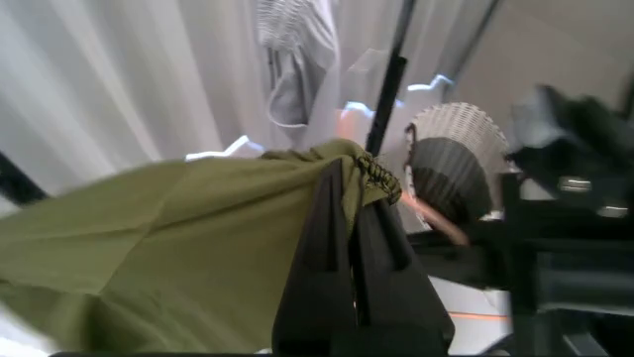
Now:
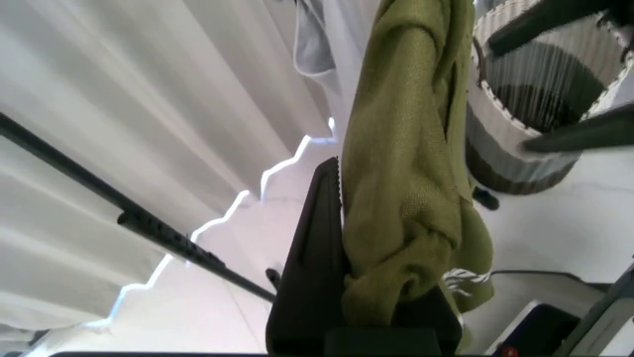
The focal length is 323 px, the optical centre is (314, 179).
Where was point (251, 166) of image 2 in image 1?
[176, 146]
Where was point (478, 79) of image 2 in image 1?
[406, 161]
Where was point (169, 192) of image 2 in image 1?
[75, 142]
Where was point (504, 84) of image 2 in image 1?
[429, 167]
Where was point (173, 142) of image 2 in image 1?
[100, 94]
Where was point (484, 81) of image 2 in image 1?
[408, 165]
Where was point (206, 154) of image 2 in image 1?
[132, 119]
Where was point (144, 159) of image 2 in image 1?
[57, 98]
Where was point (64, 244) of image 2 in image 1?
out of view
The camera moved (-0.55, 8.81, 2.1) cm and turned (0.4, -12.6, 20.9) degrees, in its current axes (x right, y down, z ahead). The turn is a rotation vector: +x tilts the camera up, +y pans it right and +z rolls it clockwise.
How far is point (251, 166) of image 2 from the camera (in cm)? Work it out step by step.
In image 1: (176, 146)
Lens distortion: small
Without the rotation = (176, 146) rotated by (-0.4, 12.6, -20.9) degrees = (251, 186)
Disparity in y = 186 − 166 = 20 px
Pixels from centre = 186 − 179 = 7 px
Depth = (focal length × move down − pixels from centre × move ahead) ÷ disparity = (323 × 8.81 − 7 × 2.1) ÷ 20 = (2845.63 − 14.7) ÷ 20 = 2830.93 ÷ 20 = 141.5 cm
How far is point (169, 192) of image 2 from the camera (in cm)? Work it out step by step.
In image 1: (75, 142)
Lens distortion: small
Without the rotation = (75, 142) rotated by (-0.4, 12.6, -20.9) degrees = (172, 214)
Disparity in y = 214 − 192 = 22 px
Pixels from centre = 214 − 179 = 35 px
Depth = (focal length × move down − pixels from centre × move ahead) ÷ disparity = (323 × 8.81 − 35 × 2.1) ÷ 22 = (2845.63 − 73.5) ÷ 22 = 2772.13 ÷ 22 = 126.0 cm
